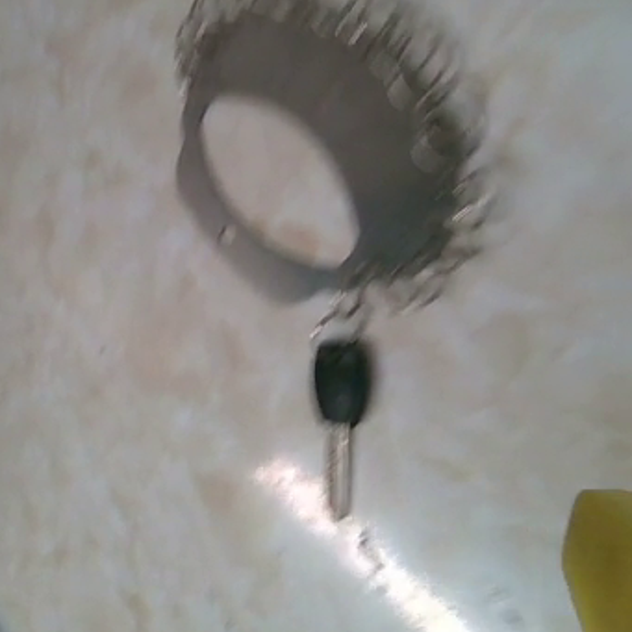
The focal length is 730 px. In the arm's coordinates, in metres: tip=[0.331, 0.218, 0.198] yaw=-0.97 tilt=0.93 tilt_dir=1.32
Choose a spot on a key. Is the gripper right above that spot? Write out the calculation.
Key: pixel (340, 360)
Going straight down, the gripper lands at: (608, 447)
Error right in the image ≈ -0.095 m
Error up in the image ≈ 0.031 m
Image right, in the arm's axes = (cos(yaw), sin(yaw)) = (cos(-0.97), sin(-0.97)) = (0.565, -0.825)
Image up, in the arm's axes = (-sin(yaw), cos(yaw)) = (0.825, 0.565)
Move = error right × image right + error up × image up = -0.095 × (0.565, -0.825) + 0.031 × (0.825, 0.565) = (-0.028, 0.096) m
Target = tip + move = (0.331, 0.218) + (-0.028, 0.096) = (0.303, 0.314) m
Distance to move = √((-0.028)² + 0.096²) = 0.100 m
Lined up (within 0.02 m)? 0.100 ≥ 0.02, so no
